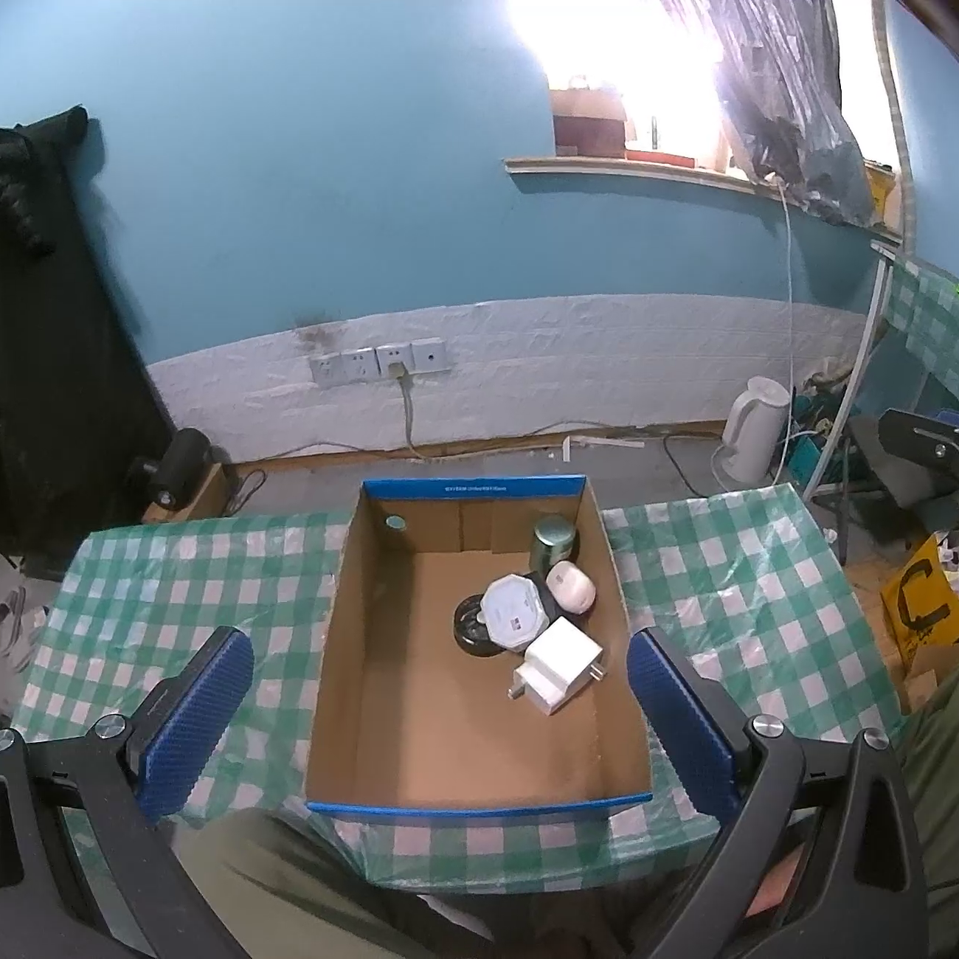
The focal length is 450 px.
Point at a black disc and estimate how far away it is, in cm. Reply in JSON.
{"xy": [468, 628], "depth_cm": 42.3}
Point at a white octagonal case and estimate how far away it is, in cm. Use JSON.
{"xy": [513, 612], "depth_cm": 39.3}
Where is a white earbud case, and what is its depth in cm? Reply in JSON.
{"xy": [572, 586], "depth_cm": 40.1}
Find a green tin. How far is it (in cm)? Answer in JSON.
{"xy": [552, 538], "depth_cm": 44.7}
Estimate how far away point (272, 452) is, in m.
1.283
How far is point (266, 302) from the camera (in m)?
0.955
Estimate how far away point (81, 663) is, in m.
0.476
